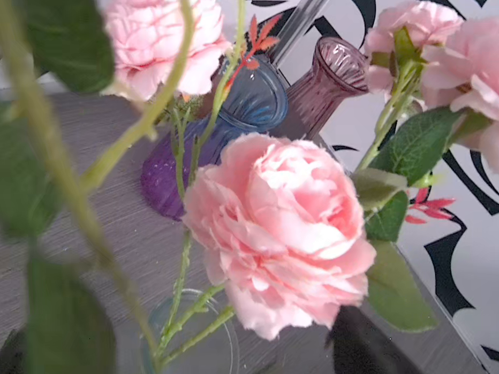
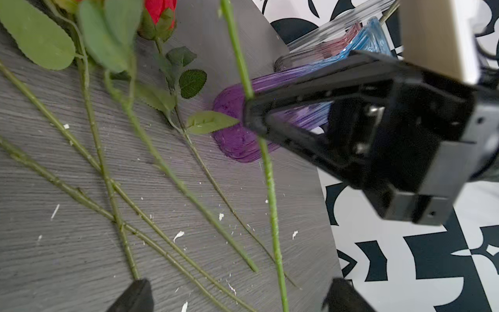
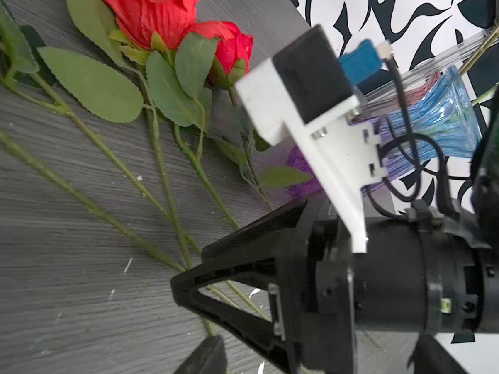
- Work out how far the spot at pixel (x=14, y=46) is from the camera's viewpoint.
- 172mm.
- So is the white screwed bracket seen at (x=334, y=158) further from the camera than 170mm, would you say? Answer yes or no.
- No.
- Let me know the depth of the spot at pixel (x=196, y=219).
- 252mm.
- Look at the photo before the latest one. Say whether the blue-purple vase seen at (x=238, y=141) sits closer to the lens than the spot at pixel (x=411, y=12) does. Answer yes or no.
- No.
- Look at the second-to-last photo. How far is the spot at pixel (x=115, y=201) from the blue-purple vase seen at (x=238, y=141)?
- 174mm.
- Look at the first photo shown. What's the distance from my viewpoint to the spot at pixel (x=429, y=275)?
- 766mm.
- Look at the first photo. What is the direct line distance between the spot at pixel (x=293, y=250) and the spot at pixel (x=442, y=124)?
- 102mm.
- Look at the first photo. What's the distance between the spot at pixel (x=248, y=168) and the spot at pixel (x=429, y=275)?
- 714mm.
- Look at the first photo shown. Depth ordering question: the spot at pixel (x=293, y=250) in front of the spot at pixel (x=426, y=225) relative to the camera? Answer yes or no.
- Yes.
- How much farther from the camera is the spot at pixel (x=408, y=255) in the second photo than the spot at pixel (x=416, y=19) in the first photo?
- 521mm.
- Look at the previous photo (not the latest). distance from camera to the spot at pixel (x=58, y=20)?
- 189mm.
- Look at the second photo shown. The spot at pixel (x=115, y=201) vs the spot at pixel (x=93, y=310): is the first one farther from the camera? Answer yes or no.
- Yes.
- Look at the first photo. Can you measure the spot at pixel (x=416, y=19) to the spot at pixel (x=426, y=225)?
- 603mm.
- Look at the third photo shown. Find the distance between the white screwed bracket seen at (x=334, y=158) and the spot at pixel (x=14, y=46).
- 167mm.
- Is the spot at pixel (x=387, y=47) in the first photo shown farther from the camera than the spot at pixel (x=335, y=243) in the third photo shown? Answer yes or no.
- Yes.
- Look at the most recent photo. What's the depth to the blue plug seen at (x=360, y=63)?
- 114mm.
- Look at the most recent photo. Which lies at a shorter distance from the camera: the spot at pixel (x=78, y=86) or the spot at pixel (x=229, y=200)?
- The spot at pixel (x=78, y=86).
